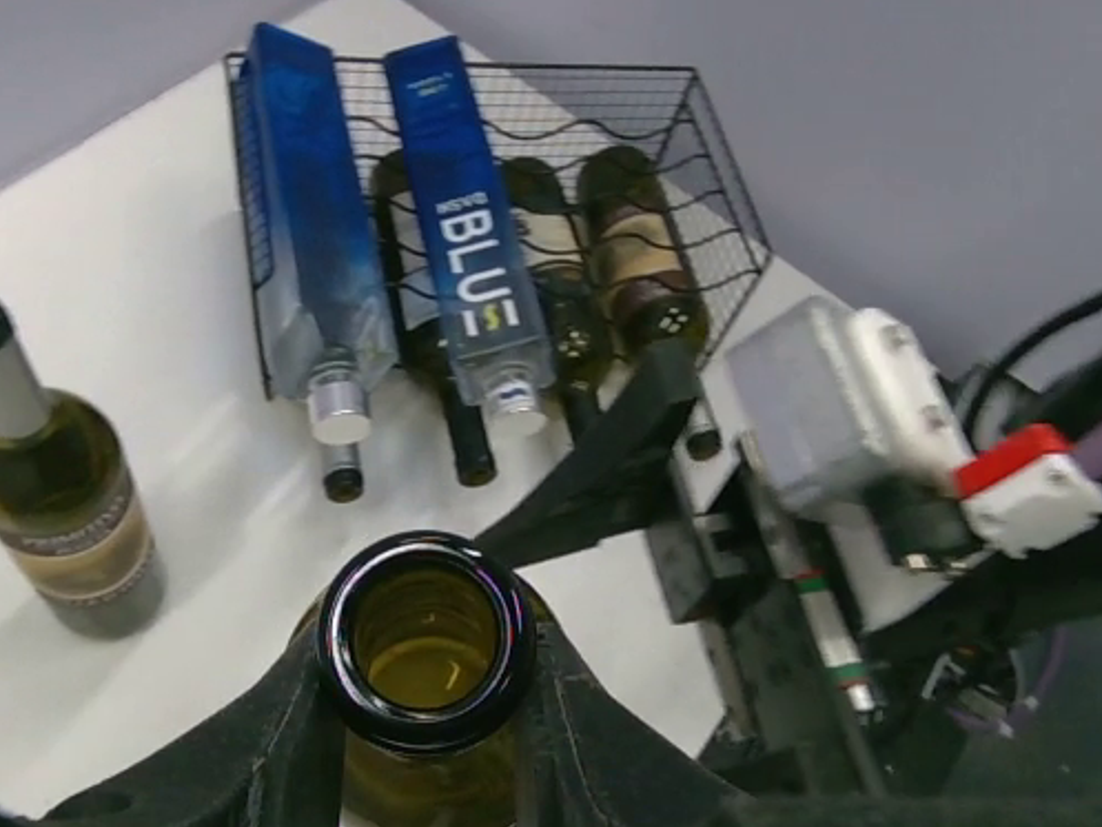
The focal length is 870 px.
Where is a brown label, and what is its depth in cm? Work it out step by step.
Pixel: (92, 564)
Endpoints: (29, 579), (147, 523)
Span in the image = √((147 - 29)² + (579 - 523)²) = 131 px
True span ≈ 6.7 cm
Distance = focal length × true span / span in the image = 870 × 6.7 / 131 = 44.5 cm
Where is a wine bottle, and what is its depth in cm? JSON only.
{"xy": [644, 278], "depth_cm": 68.7}
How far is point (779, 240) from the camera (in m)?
0.855
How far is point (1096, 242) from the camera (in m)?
0.689
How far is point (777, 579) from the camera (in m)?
0.230
